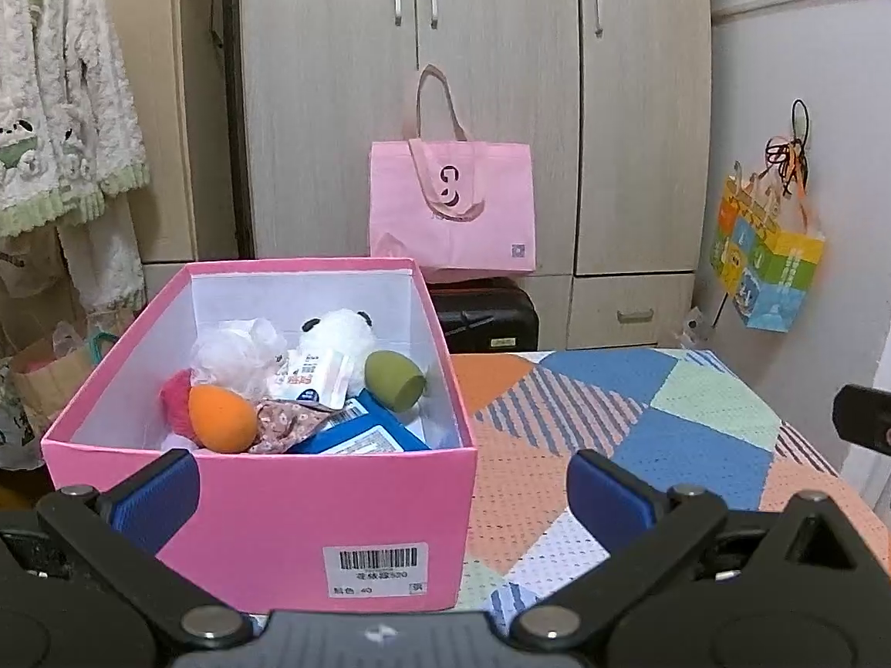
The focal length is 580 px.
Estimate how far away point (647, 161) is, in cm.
116.1
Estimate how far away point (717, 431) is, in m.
0.422
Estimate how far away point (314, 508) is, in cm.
24.4
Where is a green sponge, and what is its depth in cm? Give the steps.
Location: (396, 379)
Opposite edges: (377, 402), (411, 359)
Span in pixels = √((411 - 377)² + (402 - 359)²) = 55 px
Actual span ≈ 4.0 cm
Distance from the camera = focal length · actual span / span in pixels = 580 · 4.0 / 55 = 42.2 cm
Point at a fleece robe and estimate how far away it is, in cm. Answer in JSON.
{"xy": [16, 84], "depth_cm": 79.1}
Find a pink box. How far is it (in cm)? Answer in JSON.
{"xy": [294, 508], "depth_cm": 24.4}
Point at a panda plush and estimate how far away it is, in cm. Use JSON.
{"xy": [342, 331], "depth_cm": 45.5}
